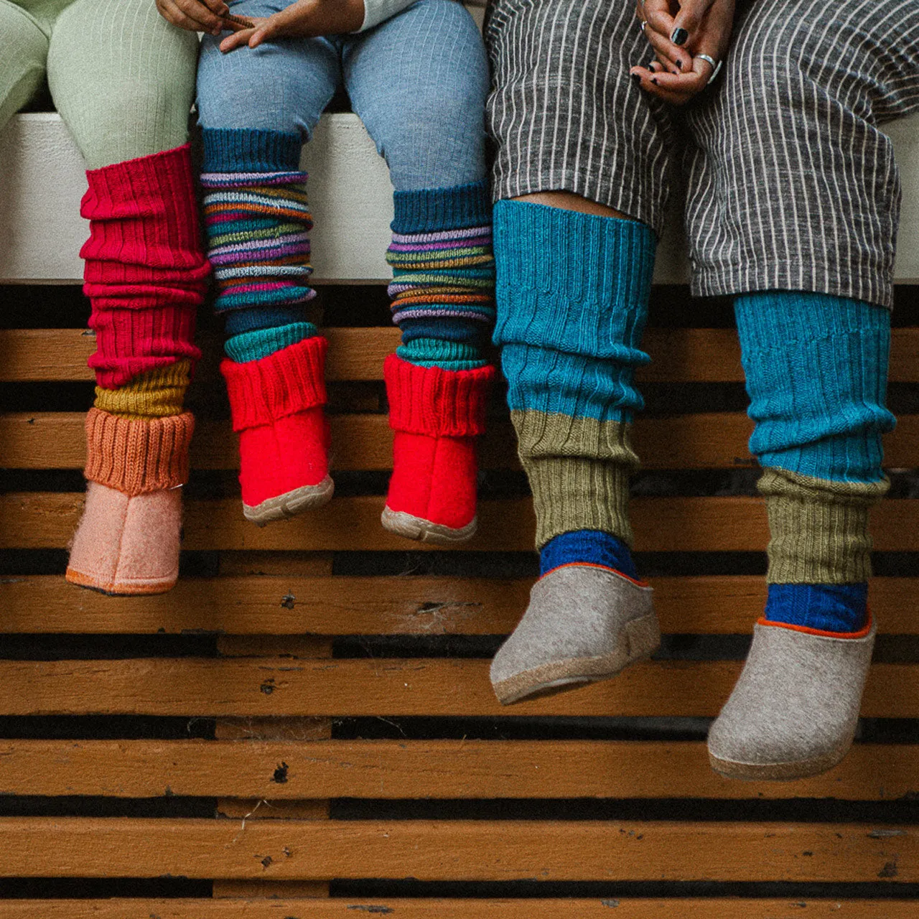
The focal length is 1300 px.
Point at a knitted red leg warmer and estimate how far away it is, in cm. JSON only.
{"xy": [143, 264], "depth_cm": 97.4}
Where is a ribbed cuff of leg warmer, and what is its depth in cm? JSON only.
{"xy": [818, 528], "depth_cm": 91.8}
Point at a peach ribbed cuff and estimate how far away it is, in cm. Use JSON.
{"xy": [138, 451], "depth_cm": 99.8}
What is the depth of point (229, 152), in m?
0.988
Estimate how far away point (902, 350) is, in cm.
110.9
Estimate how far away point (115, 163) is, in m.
0.995
